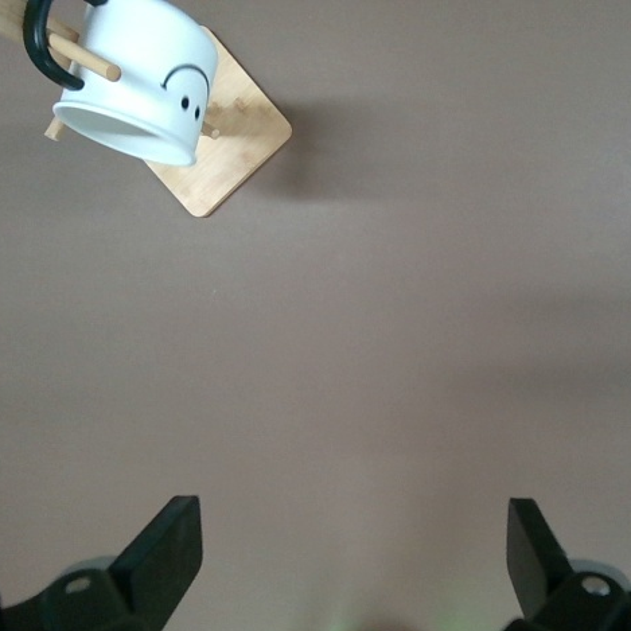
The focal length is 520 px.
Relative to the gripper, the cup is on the left.
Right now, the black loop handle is 342 millimetres from the gripper tips.
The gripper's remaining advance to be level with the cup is 188 millimetres.
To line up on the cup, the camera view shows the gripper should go up.
